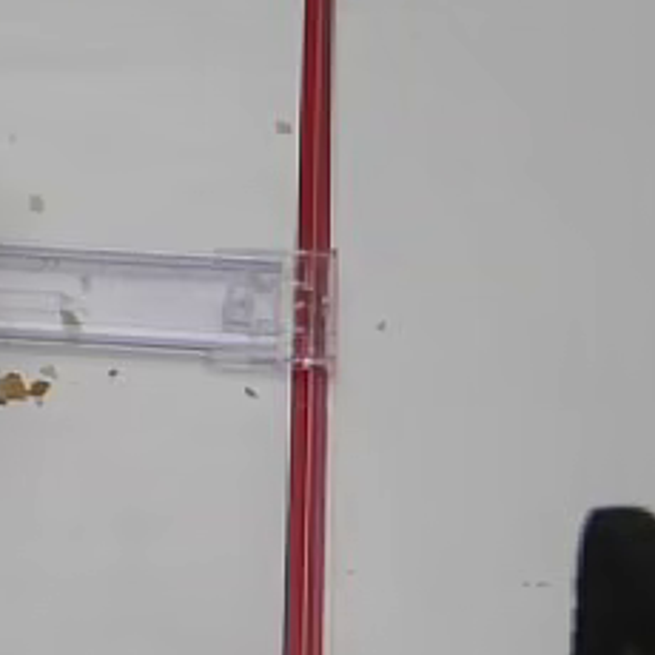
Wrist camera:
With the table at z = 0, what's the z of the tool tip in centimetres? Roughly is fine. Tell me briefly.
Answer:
To bring its tips level with the table, the hand must descend 23 centimeters.
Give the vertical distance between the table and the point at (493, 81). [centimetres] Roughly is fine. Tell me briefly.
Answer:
Measured up from the table, the point at (493, 81) is at 0 centimeters.
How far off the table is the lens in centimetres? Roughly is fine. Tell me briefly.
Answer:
The camera is 34 centimeters above the table.
